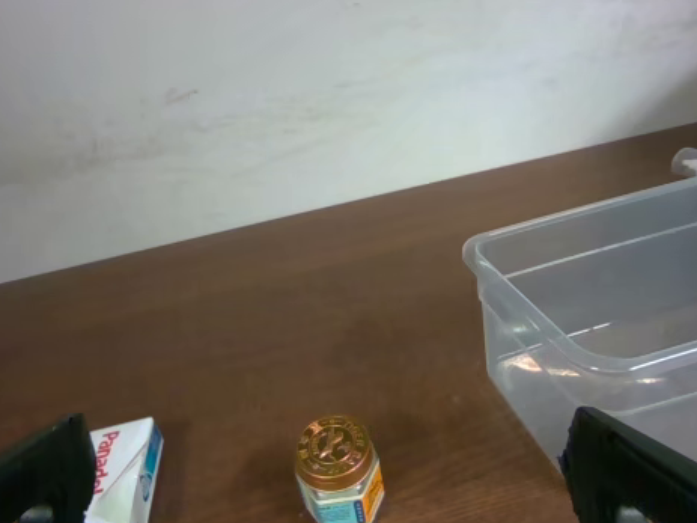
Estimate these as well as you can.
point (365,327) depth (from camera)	404 mm
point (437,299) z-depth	423 mm
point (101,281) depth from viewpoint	551 mm
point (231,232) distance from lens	612 mm
